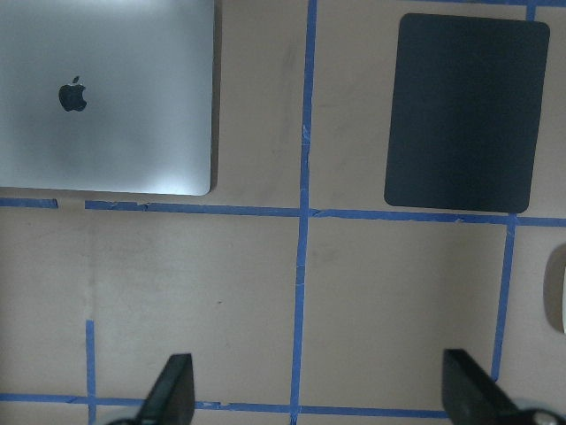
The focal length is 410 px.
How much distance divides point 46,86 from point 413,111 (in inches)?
16.00

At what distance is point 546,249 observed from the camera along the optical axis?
47.5 cm

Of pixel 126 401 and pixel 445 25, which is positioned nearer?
pixel 445 25

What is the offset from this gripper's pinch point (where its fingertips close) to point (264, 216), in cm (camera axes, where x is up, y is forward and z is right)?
(5.2, 31.0, -3.8)

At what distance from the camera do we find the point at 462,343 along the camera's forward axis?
487mm

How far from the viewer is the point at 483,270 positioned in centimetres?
47.7

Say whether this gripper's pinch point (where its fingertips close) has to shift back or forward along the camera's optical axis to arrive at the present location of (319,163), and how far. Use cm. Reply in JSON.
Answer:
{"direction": "forward", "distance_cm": 30.3}

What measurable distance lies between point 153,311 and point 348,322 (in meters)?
0.230

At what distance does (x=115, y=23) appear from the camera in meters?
0.441

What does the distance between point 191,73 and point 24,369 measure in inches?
15.96

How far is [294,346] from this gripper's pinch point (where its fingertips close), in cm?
34.4

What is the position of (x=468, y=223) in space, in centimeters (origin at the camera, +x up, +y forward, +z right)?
(-1.6, 47.1, 20.7)

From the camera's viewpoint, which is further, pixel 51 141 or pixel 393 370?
pixel 393 370

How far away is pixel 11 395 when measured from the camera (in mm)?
495

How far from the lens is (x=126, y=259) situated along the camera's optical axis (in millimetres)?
475

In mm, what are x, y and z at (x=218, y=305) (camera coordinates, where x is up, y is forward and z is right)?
(-112, 482, -82)

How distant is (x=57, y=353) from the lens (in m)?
0.489

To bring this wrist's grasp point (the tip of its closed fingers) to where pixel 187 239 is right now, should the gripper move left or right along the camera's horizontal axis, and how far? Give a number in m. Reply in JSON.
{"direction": "left", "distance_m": 0.127}

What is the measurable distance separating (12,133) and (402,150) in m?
0.436

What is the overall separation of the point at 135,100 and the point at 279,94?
159 millimetres

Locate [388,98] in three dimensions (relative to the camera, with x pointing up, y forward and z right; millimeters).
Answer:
(123, 454, 111)

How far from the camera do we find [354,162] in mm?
463

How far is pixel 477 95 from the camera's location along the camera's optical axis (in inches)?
17.87

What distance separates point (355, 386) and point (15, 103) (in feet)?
1.667
